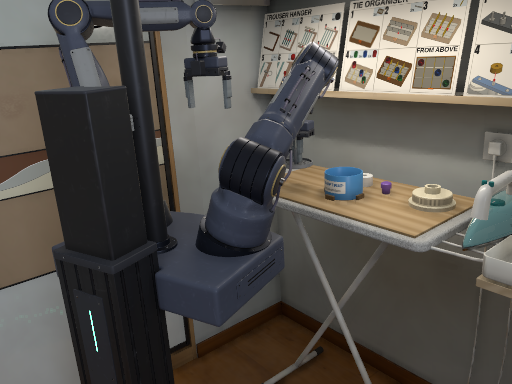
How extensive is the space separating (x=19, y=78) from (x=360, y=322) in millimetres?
1575

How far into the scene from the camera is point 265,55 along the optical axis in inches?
73.93

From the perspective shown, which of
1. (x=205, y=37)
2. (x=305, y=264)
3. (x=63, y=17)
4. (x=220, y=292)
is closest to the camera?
(x=220, y=292)

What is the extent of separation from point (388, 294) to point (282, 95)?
43.64 inches

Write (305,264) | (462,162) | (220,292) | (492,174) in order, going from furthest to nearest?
(305,264)
(462,162)
(492,174)
(220,292)

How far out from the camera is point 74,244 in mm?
847

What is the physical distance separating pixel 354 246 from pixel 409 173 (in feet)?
1.39

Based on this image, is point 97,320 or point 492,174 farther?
point 492,174

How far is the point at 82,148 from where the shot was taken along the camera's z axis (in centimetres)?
75.7

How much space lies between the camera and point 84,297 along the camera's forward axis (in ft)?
2.79

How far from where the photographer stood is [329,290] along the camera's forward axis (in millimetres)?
1572

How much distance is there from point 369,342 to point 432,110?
101.5 centimetres

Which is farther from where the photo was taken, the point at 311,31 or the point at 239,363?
the point at 239,363

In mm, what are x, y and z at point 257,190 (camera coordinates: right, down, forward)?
(3, -3, 867)

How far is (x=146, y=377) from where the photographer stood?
889 millimetres

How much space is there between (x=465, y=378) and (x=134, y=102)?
146.8cm

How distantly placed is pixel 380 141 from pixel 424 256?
17.24 inches

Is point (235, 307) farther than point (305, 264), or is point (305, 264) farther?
point (305, 264)

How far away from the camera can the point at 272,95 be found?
6.651 ft

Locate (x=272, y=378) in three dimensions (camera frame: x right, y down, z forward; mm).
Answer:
(68, 763, 1860)

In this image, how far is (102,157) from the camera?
75.8 centimetres

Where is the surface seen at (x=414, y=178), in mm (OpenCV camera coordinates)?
(547, -47, 1569)

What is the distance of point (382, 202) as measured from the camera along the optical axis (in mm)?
1320
